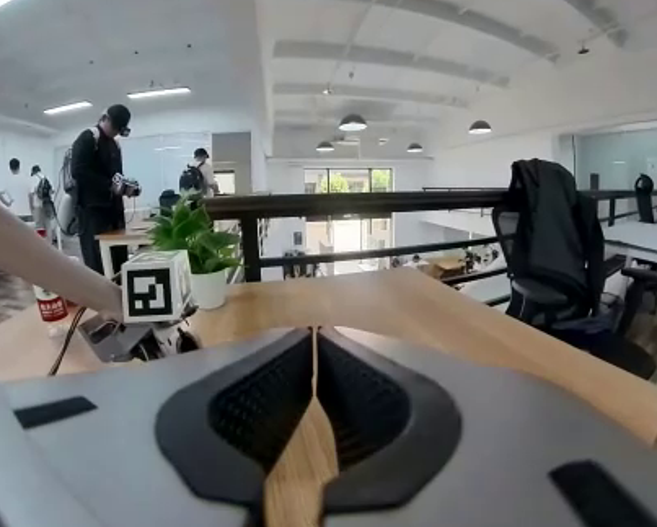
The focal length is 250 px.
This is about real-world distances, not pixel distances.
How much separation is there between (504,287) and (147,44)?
6.024 m

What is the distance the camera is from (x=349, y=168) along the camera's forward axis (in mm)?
7009

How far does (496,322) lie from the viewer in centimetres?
50.2

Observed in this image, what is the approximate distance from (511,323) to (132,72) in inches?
264.61

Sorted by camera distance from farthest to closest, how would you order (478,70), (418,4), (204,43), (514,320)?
1. (478,70)
2. (204,43)
3. (418,4)
4. (514,320)

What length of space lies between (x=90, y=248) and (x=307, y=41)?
454.2 cm

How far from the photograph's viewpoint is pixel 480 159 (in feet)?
19.374

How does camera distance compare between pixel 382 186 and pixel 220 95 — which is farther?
pixel 382 186

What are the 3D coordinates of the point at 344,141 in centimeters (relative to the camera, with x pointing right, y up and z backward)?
(51.2, 351.1, -657.4)

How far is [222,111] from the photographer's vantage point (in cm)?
466.3

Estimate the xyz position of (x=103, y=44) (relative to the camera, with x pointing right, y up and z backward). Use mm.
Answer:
(-3917, 3524, -2200)

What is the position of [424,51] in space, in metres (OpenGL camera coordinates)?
(1.995, 4.019, -3.578)

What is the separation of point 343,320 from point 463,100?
767.8 cm

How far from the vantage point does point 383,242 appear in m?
7.742

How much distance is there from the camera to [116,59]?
107.81 inches

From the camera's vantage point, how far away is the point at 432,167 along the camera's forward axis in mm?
7297

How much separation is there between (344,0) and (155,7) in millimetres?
2742

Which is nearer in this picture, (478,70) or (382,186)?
(478,70)

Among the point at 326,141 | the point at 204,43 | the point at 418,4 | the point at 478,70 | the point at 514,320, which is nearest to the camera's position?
the point at 514,320

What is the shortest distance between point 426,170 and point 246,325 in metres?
8.098

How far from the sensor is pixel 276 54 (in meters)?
3.397

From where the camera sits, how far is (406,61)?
12.603ft

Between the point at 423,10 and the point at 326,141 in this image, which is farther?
the point at 326,141
